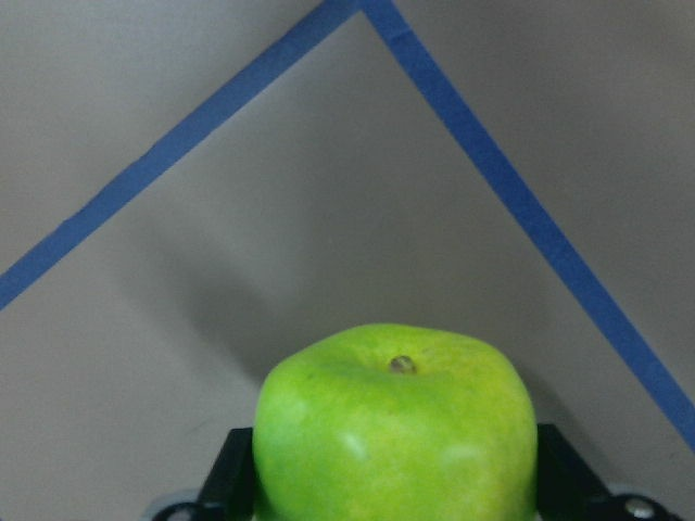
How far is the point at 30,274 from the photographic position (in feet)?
0.60

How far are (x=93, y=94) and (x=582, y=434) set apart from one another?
209mm

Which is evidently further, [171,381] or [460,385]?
[171,381]

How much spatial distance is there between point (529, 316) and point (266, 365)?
0.10m

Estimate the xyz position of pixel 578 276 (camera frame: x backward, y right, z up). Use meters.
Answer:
(-0.173, 0.078, -0.005)

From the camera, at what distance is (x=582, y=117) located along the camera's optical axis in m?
0.17

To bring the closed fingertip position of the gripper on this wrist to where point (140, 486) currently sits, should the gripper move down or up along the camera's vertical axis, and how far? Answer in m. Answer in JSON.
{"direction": "down", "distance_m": 0.027}

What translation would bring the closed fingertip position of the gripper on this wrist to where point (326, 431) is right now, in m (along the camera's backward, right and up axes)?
(0.035, -0.018, 0.015)

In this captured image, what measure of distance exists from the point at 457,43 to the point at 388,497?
139 millimetres

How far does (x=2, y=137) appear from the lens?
0.18m

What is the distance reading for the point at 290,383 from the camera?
5.55 inches

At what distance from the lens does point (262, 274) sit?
0.18 meters

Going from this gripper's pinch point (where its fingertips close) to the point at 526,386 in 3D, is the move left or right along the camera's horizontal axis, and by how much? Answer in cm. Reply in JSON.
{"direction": "right", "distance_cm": 5.0}

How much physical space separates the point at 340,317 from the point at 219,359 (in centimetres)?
4.7

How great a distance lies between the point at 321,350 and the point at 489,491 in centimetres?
6.2

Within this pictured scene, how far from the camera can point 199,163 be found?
0.17 metres

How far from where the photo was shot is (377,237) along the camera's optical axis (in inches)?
6.89

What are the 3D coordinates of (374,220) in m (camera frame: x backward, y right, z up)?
(-0.174, 0.008, 0.014)

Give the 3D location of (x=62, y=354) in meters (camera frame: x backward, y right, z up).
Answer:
(-0.185, -0.106, -0.034)

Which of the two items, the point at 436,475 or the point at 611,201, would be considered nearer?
the point at 436,475

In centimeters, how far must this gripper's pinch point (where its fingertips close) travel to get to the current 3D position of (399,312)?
4.4

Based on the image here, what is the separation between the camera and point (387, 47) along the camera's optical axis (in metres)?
0.17

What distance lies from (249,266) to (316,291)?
2.5 cm

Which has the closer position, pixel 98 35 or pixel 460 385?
pixel 460 385

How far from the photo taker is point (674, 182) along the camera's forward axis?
168mm
